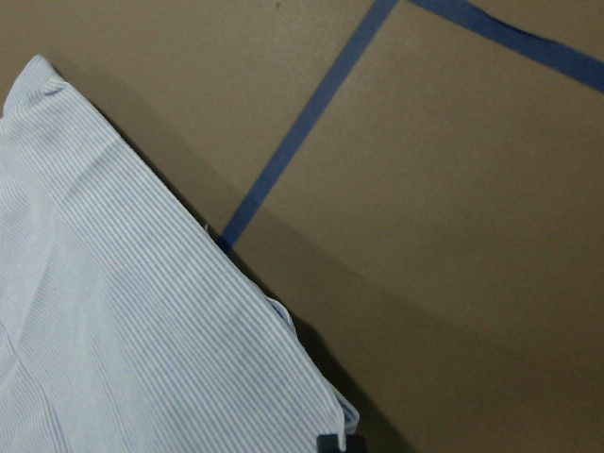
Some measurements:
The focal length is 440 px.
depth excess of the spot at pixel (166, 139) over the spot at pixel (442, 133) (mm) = 64
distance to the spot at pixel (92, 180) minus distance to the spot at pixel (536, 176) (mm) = 90
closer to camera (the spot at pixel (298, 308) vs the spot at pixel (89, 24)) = spot at pixel (298, 308)
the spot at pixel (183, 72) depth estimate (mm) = 248
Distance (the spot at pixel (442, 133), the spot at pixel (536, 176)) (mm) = 40
